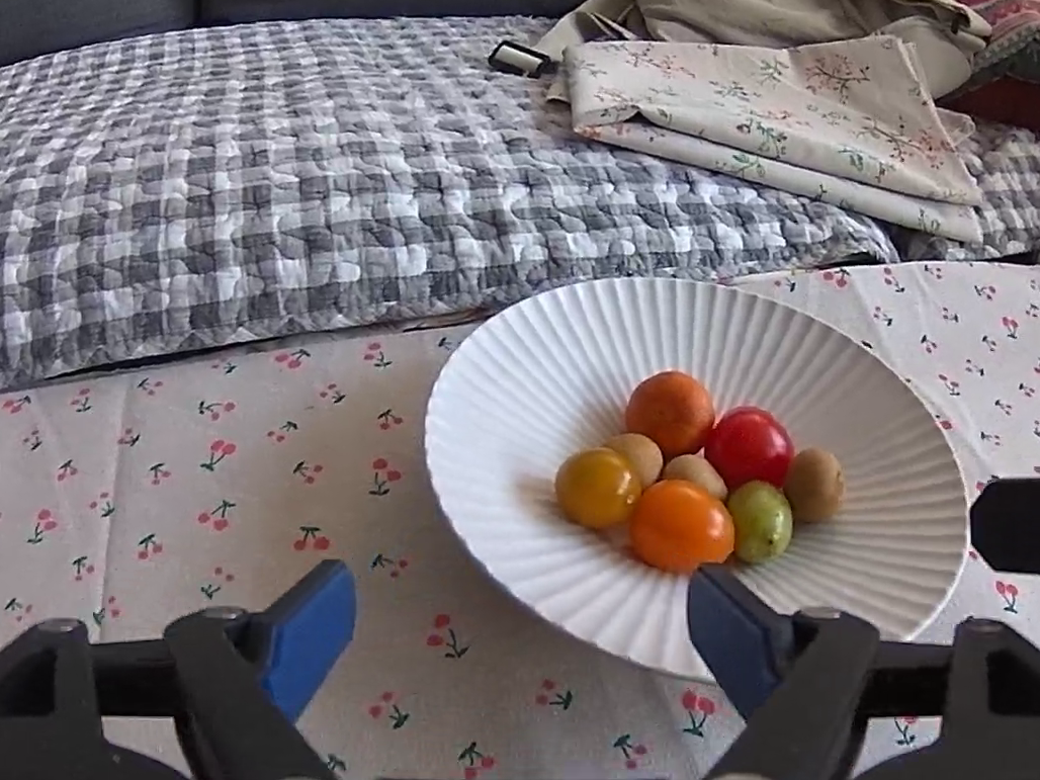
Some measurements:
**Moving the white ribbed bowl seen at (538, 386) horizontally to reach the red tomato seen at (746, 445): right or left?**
Right.

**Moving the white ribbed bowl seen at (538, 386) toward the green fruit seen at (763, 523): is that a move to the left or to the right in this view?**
Right.

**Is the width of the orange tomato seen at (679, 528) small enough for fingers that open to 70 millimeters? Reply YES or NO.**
YES.

